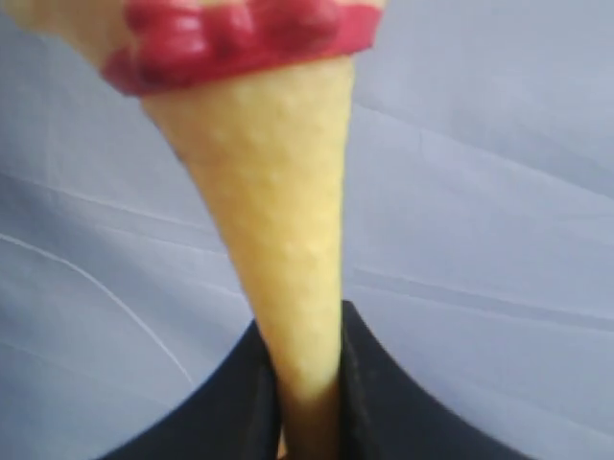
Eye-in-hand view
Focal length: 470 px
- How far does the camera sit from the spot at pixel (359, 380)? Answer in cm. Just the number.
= 7.9
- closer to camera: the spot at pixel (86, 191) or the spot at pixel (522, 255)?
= spot at pixel (522, 255)
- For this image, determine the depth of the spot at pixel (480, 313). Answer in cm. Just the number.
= 52.0
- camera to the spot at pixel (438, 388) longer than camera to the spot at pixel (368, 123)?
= yes
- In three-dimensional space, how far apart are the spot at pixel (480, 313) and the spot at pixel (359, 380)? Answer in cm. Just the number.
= 48.4
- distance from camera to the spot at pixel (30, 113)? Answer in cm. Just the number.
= 54.3
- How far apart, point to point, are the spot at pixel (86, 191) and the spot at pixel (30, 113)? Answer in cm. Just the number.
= 10.5
